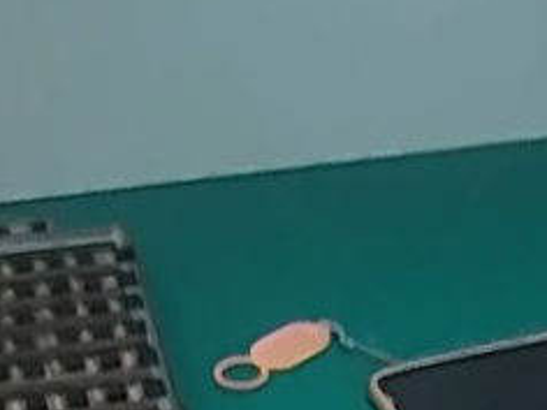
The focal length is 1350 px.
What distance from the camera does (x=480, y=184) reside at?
78.2cm

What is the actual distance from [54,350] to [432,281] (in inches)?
11.09

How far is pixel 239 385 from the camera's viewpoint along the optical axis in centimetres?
55.9

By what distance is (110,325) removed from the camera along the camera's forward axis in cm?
56.6

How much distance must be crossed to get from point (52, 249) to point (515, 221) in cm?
28.6

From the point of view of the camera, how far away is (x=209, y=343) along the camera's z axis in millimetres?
620

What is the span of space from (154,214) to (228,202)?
53mm

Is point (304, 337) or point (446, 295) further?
point (446, 295)

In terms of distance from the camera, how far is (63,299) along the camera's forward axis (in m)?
0.598

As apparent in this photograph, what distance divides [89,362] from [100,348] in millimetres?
12

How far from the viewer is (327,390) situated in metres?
0.552

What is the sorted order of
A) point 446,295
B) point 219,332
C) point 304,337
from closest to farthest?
1. point 304,337
2. point 219,332
3. point 446,295

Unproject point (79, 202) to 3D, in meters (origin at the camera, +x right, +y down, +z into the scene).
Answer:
(-0.102, -0.001, 0.707)

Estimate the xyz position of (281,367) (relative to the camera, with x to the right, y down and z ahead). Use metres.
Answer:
(0.003, 0.069, 0.575)

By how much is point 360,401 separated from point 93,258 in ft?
0.513

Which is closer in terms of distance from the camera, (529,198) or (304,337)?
(304,337)

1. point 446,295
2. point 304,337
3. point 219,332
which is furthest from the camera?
point 446,295

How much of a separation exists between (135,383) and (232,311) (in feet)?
0.516

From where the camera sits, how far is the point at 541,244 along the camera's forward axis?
0.784 meters

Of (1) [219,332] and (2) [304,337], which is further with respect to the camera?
(1) [219,332]

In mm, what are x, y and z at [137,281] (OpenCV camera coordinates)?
(-60, 34, 595)

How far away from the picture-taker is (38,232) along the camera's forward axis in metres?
0.658

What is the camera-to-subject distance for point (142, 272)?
0.615 metres
